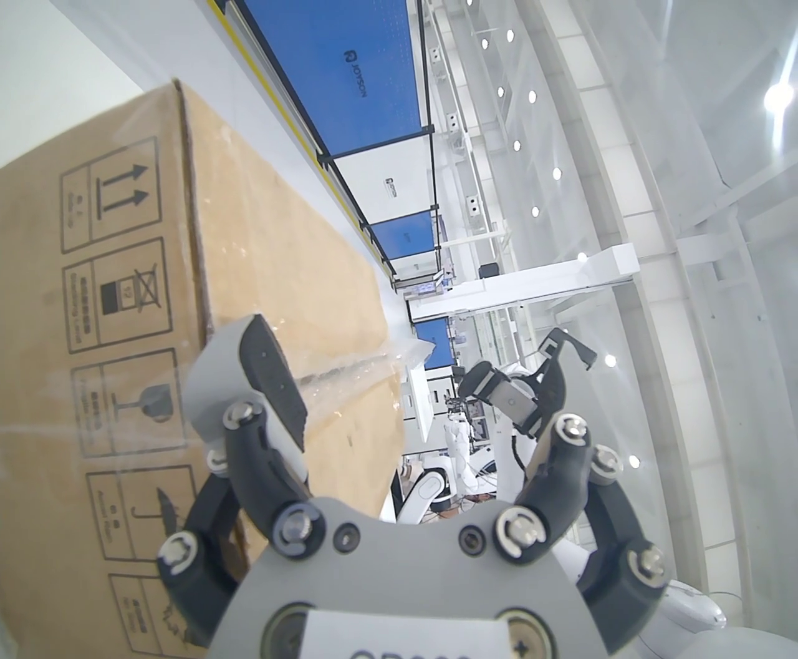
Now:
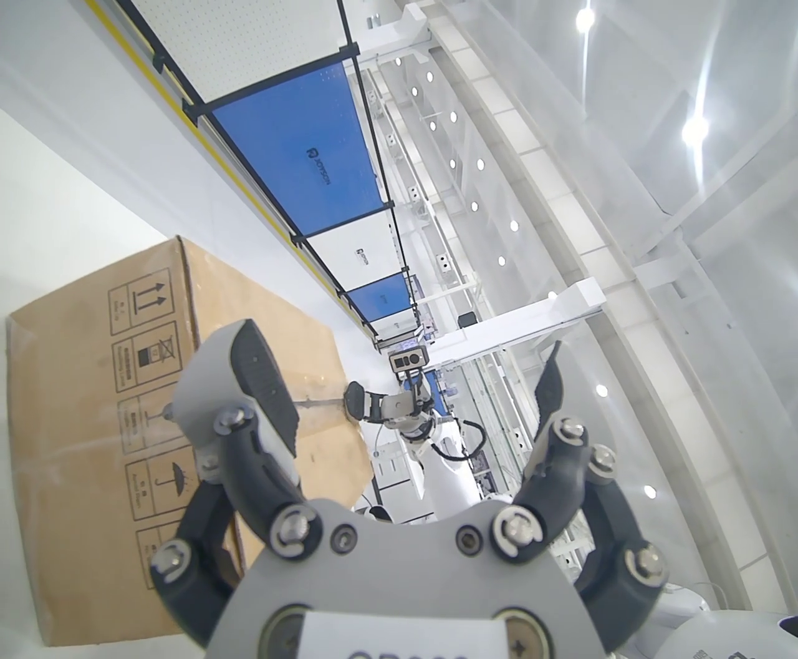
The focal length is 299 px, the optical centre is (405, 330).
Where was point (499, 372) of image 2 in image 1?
[511, 327]
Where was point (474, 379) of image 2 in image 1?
[484, 331]
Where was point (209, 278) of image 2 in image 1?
[226, 169]
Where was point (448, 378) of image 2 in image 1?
[459, 326]
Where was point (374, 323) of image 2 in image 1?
[394, 261]
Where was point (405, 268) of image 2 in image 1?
[435, 206]
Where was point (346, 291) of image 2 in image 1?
[370, 223]
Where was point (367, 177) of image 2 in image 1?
[405, 94]
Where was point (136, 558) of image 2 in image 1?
[113, 610]
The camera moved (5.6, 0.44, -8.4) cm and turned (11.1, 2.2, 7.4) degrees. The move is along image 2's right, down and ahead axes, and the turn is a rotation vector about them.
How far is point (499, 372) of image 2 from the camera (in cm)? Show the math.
Same point in image 1: (511, 327)
Lens distortion: small
Without the rotation = (511, 327) rotated by (-11.1, -2.2, -7.4) degrees = (502, 372)
Parallax in x = 502 - 499 = 3 px, too small to triangulate
Depth ≈ 761.5 cm
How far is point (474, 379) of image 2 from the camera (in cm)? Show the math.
Same point in image 1: (484, 331)
Lens distortion: small
Without the rotation = (484, 331) rotated by (-11.1, -2.2, -7.4) degrees = (476, 380)
Parallax in x = 476 - 474 = 2 px, too small to triangulate
Depth ≈ 774.3 cm
